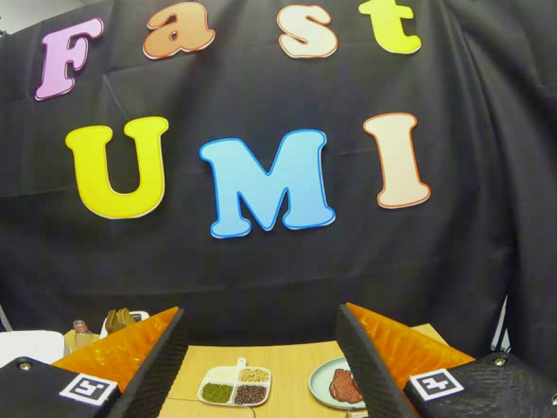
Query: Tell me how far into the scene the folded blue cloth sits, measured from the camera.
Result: I can't find the folded blue cloth in this picture.
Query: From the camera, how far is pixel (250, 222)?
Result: around 827 mm
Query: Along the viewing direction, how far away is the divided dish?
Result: around 575 mm
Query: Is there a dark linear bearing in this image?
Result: no
